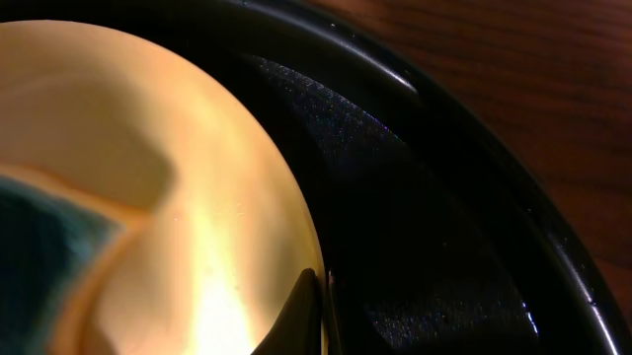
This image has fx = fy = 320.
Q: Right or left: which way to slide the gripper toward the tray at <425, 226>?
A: right
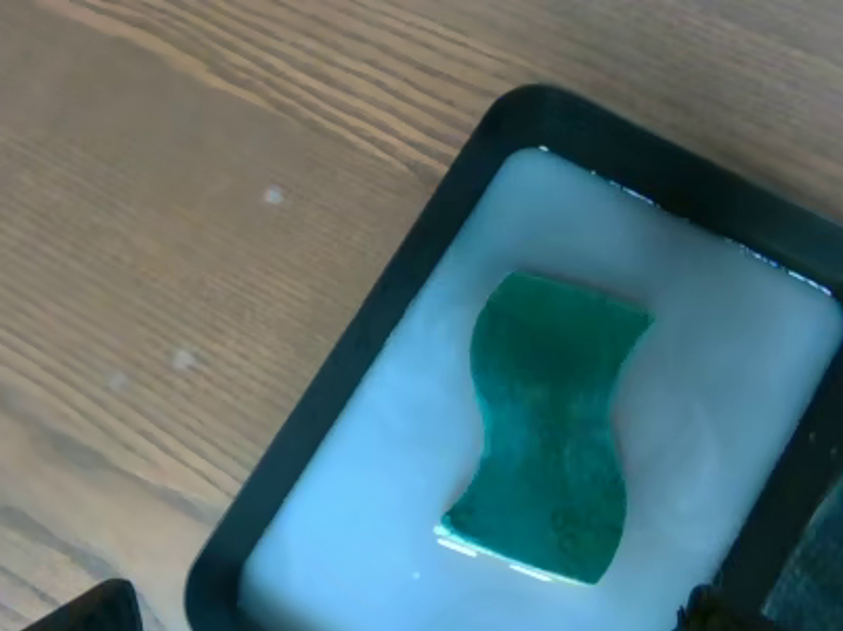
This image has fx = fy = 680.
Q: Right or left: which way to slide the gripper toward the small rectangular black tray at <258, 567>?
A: left
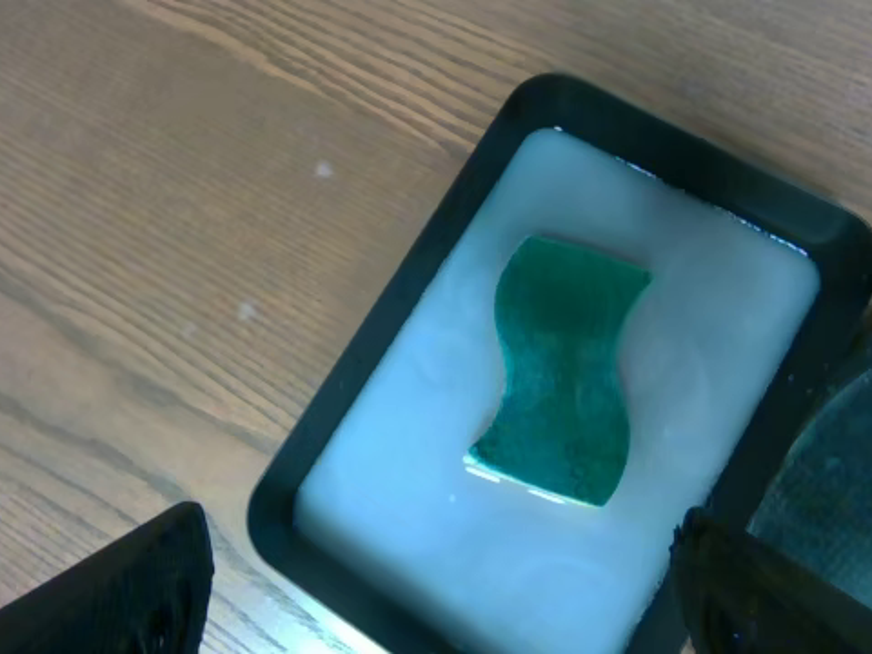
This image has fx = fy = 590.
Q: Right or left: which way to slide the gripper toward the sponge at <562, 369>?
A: right
